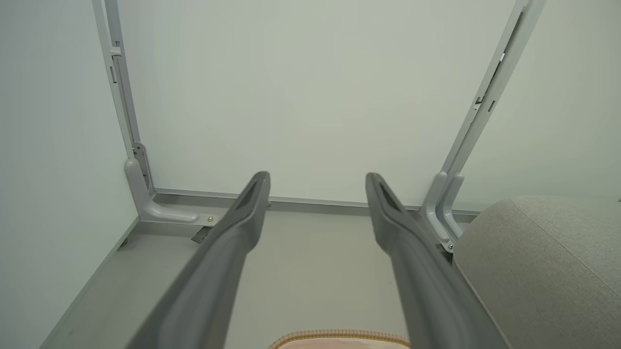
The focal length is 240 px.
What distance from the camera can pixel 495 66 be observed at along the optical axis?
24.33 inches

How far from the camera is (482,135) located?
0.712 metres

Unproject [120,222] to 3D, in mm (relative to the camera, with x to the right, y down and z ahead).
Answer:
(-427, 124, 524)

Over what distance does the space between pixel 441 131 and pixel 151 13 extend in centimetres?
77.9

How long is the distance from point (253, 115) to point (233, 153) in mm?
128

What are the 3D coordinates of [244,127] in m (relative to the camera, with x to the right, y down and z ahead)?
(-0.174, -0.106, 0.630)

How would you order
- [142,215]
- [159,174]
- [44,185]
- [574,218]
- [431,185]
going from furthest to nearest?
[431,185] > [159,174] > [142,215] > [574,218] > [44,185]

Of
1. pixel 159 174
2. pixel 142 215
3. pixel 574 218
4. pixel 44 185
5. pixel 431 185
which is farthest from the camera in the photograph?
pixel 431 185

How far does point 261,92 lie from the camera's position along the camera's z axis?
58.8 centimetres

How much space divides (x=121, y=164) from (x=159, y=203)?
0.808ft

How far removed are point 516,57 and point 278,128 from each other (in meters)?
0.660

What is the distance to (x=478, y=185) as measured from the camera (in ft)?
2.639

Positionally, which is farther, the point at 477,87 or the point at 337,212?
the point at 337,212

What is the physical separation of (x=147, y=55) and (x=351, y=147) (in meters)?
0.545

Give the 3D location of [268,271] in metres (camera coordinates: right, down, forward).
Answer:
(-0.107, 0.268, 0.612)

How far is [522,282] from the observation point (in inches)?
16.66

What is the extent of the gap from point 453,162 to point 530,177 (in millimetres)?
316

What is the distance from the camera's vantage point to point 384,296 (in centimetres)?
59.9

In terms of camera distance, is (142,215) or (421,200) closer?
(142,215)

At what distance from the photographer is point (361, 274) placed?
2.122 ft

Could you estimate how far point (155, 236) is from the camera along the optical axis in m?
0.644

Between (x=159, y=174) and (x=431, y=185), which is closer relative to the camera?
(x=159, y=174)

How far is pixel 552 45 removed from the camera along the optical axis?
59.2cm
